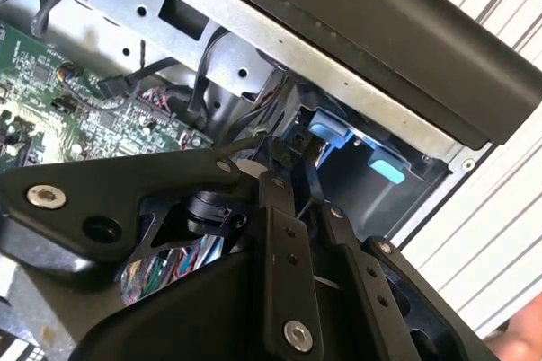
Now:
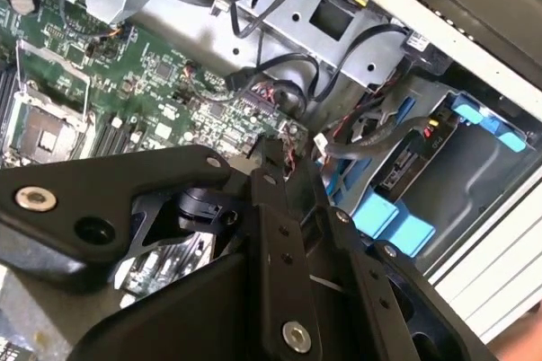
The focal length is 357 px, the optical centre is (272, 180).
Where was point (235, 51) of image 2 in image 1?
[126, 52]
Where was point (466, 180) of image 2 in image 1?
[361, 212]
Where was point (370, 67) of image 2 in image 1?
[242, 73]
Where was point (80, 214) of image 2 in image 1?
on the gripper
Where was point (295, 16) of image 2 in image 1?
[140, 10]
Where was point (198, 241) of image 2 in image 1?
hidden
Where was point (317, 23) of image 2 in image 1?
[171, 19]
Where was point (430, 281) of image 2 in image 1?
hidden
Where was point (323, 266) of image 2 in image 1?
on the gripper
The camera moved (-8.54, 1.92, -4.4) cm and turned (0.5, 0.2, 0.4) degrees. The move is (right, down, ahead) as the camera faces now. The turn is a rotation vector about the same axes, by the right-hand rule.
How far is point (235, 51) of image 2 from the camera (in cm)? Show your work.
In image 1: (126, 52)
Lens distortion: small
Without the rotation = (126, 52) rotated by (-0.5, -0.2, -0.4) degrees = (124, 56)
Shift in x = 124 - 235 = -111 px
Pixels from centre = 124 - 272 = -148 px
Depth = (focal length * move right - pixels from centre * move ahead) / shift = (357 * (-8.54) - (-148) * (-4.4)) / (-111) = (-3048.78 - 651.2) / (-111) = -3699.98 / (-111) = 33.3 cm
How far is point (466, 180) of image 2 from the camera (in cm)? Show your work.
In image 1: (361, 212)
Lens distortion: small
Without the rotation = (361, 212) rotated by (-0.5, -0.2, -0.4) degrees = (360, 214)
Shift in x = 360 - 466 = -106 px
Pixels from centre = 360 - 272 = 88 px
Depth = (focal length * move right - pixels from centre * move ahead) / shift = (357 * (-8.54) - 88 * (-4.4)) / (-106) = (-3048.78 - (-387.2)) / (-106) = -2661.58 / (-106) = 25.1 cm
